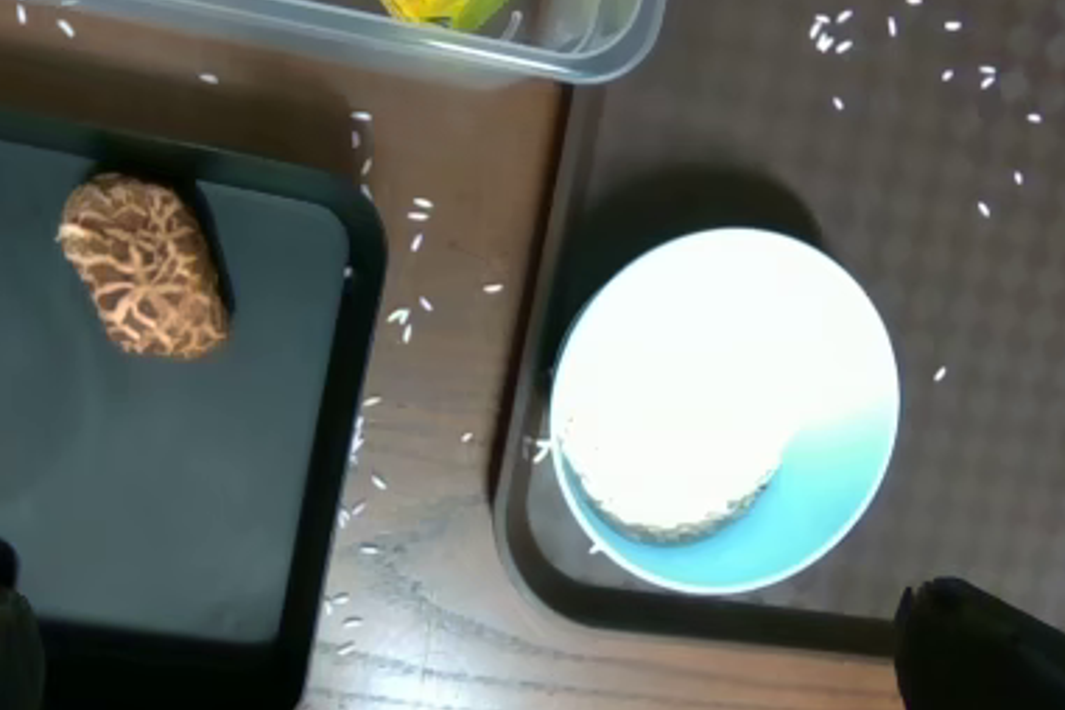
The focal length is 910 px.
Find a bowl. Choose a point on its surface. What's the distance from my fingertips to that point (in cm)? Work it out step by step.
Where the fingertips would meet: at (461, 629), depth ≈ 9.5 cm
Bowl: at (733, 322), depth ≈ 32.0 cm
Forward = object depth - fingertip depth = 32.0 - 9.5 = 22.5 cm
Right of the fingertips ≈ 9.4 cm
Down from the fingertips ≈ -2.9 cm
Distance = √(forward² + right² + down²) = √(22.5² + 9.4² + (-2.9)²) = 24.6 cm
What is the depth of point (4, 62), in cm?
29.2
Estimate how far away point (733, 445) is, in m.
0.330
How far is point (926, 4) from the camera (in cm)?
33.9
